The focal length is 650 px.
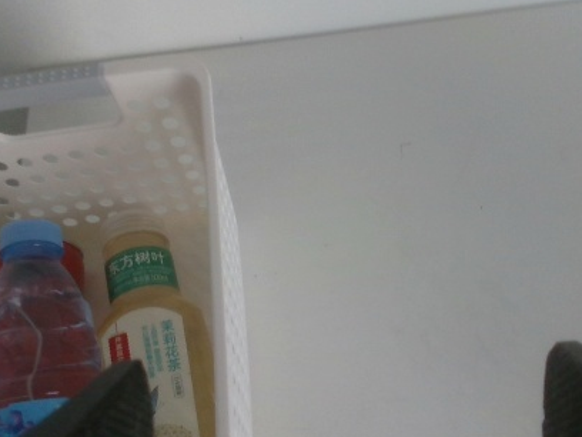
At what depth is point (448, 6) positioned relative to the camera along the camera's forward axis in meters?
0.52

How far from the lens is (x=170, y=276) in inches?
15.55

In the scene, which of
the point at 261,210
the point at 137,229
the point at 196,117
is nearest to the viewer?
the point at 196,117

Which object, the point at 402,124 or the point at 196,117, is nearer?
the point at 196,117

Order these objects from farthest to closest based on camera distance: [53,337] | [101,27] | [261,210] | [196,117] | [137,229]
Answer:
1. [101,27]
2. [261,210]
3. [137,229]
4. [196,117]
5. [53,337]

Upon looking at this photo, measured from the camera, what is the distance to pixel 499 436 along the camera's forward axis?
365 millimetres

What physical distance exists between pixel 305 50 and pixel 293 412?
29.3cm

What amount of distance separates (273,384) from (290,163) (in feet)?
0.54

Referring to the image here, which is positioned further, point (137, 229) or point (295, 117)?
point (295, 117)

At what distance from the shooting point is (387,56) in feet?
1.70

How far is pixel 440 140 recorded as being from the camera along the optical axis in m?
0.47

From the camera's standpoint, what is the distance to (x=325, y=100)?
50.5 cm

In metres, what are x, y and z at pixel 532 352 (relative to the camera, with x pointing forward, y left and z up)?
(0.386, -0.148, -0.082)

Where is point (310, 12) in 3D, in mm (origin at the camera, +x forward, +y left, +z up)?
(523, -16, 165)

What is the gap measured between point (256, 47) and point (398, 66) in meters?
0.12

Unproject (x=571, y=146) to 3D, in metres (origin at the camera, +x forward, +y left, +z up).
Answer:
(0.453, -0.200, 0.052)

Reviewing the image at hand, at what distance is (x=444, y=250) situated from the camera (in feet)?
1.40

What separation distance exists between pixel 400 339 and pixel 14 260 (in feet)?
0.74

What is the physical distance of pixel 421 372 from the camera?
390 mm

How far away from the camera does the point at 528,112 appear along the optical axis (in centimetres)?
47.3

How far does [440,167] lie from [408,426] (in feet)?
0.60

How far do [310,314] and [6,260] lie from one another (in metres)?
0.18

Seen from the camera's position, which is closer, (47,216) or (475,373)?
(475,373)
